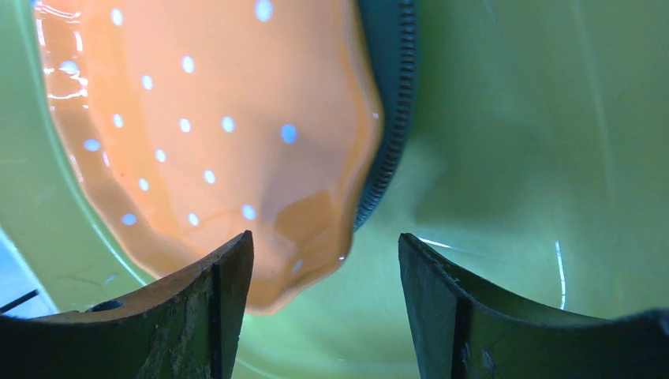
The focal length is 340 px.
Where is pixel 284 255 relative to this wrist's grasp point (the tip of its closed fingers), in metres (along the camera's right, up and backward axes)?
(-0.018, -0.008, -0.001)

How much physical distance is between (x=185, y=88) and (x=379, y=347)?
172mm

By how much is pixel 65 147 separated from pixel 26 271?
7.3 cm

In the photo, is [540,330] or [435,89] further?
[435,89]

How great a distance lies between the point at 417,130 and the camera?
138mm

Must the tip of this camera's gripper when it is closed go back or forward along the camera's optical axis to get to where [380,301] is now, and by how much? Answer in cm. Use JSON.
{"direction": "forward", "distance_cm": 3.5}

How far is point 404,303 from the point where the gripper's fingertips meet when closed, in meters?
0.062

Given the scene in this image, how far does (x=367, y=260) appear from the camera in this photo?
176mm

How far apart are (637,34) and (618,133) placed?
2.9cm

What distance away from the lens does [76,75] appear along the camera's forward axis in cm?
18.4

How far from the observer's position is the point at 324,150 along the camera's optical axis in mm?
130

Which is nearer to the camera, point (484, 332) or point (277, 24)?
point (484, 332)

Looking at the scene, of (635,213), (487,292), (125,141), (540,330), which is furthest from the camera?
(125,141)

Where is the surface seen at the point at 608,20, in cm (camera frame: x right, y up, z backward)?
(8.0, 5.0, -9.9)

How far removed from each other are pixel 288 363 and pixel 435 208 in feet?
0.545

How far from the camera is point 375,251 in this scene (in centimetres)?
17.2

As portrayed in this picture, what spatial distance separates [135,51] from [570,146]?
19.0cm

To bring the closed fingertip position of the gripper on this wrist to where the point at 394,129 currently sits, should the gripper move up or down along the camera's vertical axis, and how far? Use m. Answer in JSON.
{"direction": "up", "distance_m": 0.043}

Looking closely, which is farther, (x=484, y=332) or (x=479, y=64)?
(x=479, y=64)

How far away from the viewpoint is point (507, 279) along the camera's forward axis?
146 mm

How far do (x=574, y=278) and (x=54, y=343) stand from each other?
0.516 feet

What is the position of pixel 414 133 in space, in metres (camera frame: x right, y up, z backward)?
(0.033, 0.024, -0.139)

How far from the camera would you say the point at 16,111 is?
0.198 metres

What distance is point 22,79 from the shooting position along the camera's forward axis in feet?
0.662

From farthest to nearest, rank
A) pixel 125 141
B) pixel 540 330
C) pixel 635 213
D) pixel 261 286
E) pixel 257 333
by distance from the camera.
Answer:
pixel 257 333 → pixel 125 141 → pixel 261 286 → pixel 635 213 → pixel 540 330

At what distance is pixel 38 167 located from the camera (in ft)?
0.660

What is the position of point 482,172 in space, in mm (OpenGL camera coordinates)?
(58, 8, -133)
